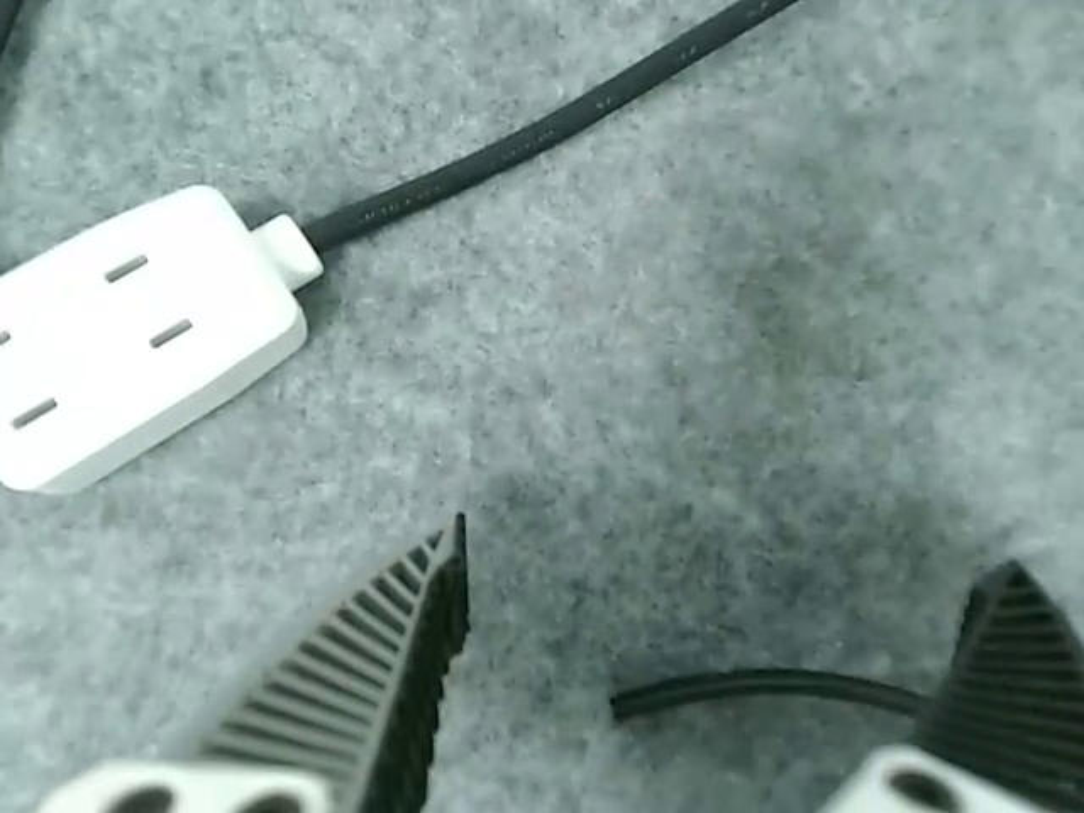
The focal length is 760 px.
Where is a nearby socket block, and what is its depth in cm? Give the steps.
Pixel: (136, 339)
Edges: (83, 232), (189, 423)
Span in pixels = √((189 - 83)² + (423 - 232)²) = 218 px
True span ≈ 3.3 cm
Depth = focal length · true span / span in pixels = 760 · 3.3 / 218 = 11.5 cm
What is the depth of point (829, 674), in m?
0.143
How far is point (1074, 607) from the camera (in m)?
0.150
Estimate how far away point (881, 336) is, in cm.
15.0
